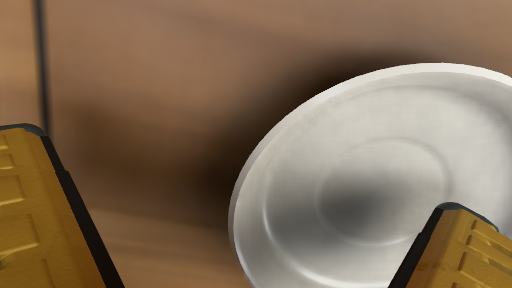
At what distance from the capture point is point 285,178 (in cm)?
13.1

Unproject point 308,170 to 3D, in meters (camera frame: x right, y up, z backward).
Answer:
(0.018, -0.009, -0.130)

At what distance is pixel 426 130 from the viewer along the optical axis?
0.12 m

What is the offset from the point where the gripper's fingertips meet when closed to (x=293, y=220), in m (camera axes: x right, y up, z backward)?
(0.018, -0.009, -0.024)

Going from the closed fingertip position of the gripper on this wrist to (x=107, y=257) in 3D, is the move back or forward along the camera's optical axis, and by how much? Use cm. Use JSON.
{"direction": "back", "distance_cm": 4.6}

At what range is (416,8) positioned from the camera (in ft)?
0.37

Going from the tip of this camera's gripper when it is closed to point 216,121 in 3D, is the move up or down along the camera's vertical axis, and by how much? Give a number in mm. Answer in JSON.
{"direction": "up", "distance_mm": 27}

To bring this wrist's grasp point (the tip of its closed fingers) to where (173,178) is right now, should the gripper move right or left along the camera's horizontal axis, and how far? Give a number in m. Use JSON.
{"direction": "left", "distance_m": 0.028}

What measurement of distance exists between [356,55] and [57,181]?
92 millimetres

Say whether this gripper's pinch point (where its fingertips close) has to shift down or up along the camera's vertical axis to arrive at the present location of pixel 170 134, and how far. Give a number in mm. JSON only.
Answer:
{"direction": "up", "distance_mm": 23}

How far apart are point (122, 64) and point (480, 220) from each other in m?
0.12

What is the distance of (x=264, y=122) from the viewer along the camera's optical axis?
0.13 meters

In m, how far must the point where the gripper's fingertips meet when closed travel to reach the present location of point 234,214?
0.004

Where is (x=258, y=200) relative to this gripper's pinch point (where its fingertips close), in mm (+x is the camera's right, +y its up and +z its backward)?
(5, 0, -14)

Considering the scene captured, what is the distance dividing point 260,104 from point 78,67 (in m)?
0.06

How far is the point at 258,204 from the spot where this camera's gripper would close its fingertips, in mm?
16

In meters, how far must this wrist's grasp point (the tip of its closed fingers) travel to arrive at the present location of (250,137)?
0.03

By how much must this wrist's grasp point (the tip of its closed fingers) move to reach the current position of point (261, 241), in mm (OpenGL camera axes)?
(6, -16, -20)

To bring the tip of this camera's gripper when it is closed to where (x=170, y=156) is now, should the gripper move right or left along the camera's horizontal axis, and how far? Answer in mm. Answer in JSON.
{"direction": "left", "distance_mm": 28}

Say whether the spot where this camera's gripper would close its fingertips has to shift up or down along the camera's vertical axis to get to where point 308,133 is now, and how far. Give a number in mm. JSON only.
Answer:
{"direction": "up", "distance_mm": 23}
